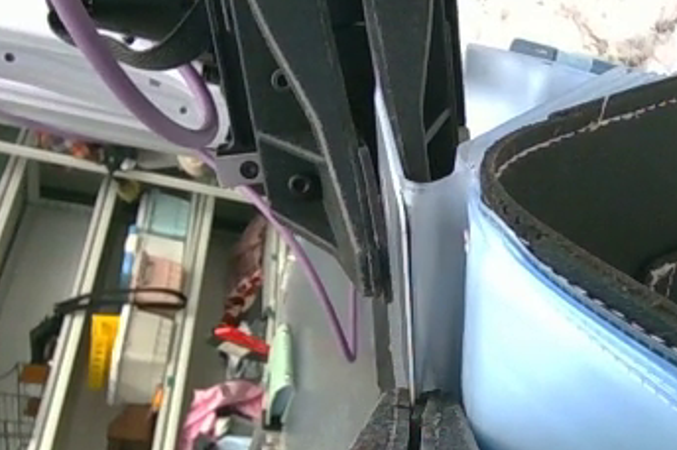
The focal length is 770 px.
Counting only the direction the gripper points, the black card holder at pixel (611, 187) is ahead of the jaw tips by 37 mm.
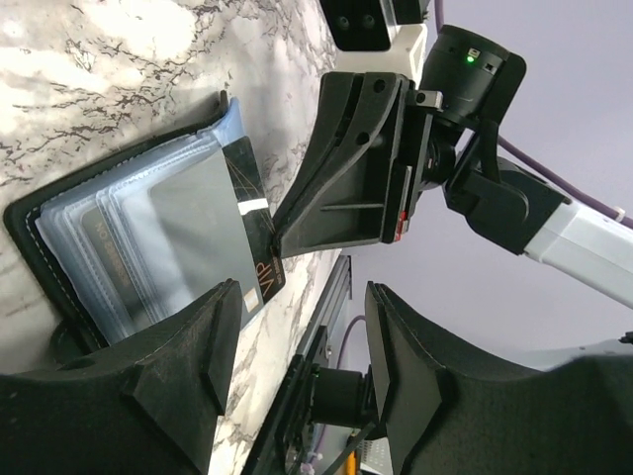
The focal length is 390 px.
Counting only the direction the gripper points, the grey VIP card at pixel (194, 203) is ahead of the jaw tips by 29 mm.
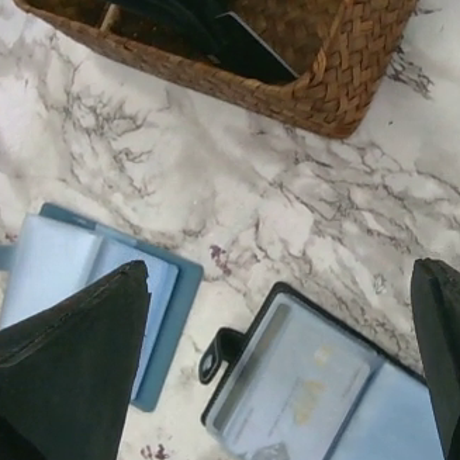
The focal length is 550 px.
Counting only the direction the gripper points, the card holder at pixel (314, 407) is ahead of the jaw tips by 29 mm.
